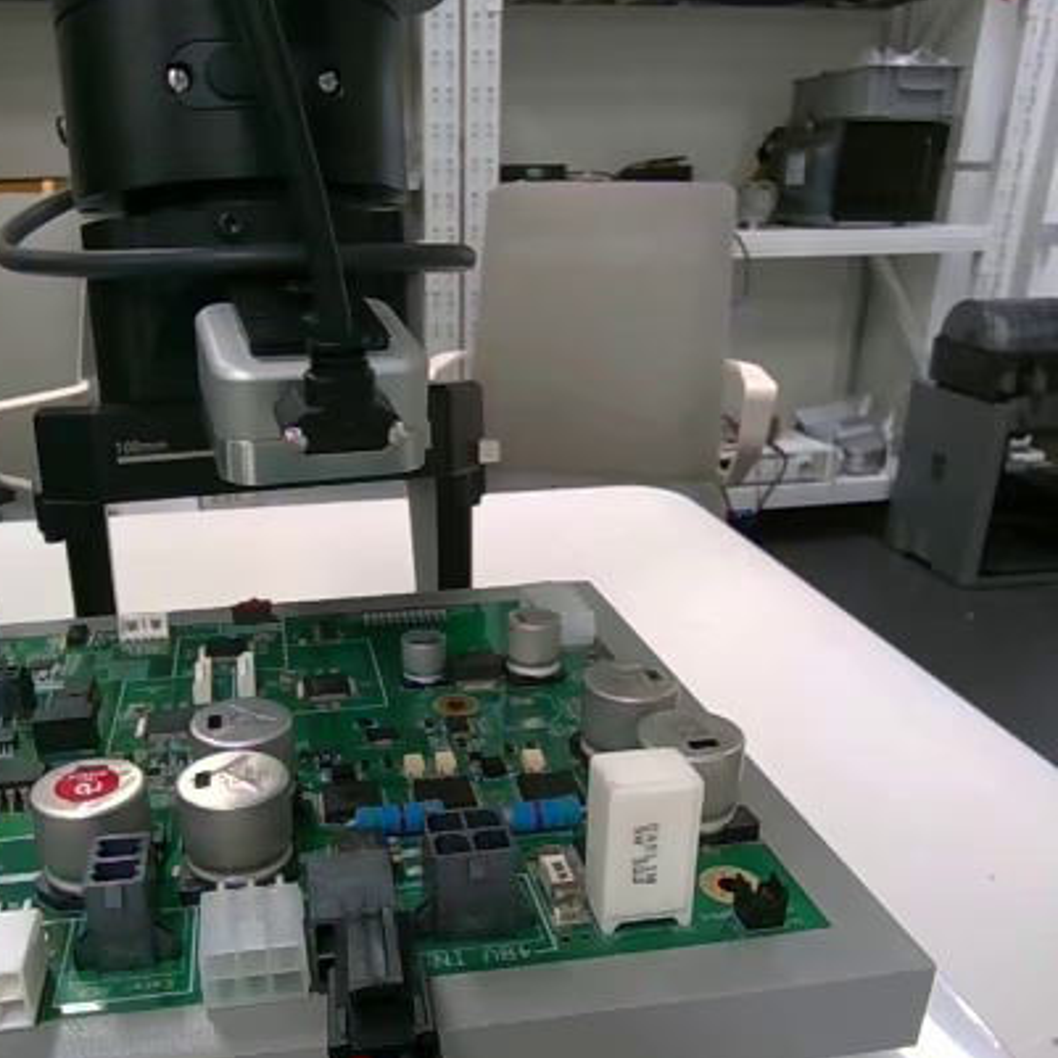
How far should the jaws open to grab the white relay block seen at (642,821)?
=> Best guess: 0.6 inches.
In the real world, how long is the white relay block seen at (642,821)?
=> 1.0 inches, roughly.
Give me the range from the camera to the white relay block seen at (642,821).
=> 5.7 inches.
